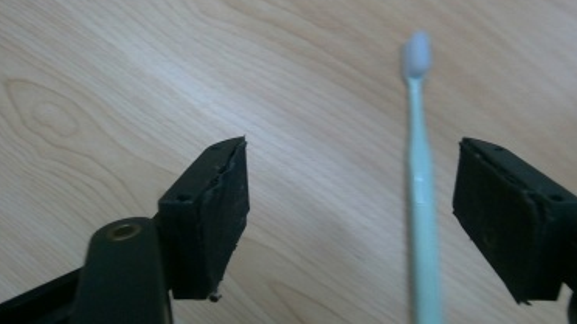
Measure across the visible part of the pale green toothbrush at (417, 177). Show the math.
True size: about 1.4 cm
Edge pixels: (408, 178), (433, 177)
Size in pixels = sqrt((433 - 408)^2 + (178 - 177)^2) = 25 px
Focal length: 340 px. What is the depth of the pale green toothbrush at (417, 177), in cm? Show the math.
Distance = focal length * true size / size in pixels = 340 * 1.4 / 25 = 19.0 cm
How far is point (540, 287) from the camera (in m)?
0.071
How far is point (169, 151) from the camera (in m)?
0.170
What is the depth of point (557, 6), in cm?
24.6
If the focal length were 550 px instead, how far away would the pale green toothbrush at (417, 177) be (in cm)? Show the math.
Distance = focal length * true size / size in pixels = 550 * 1.4 / 25 = 30.8 cm
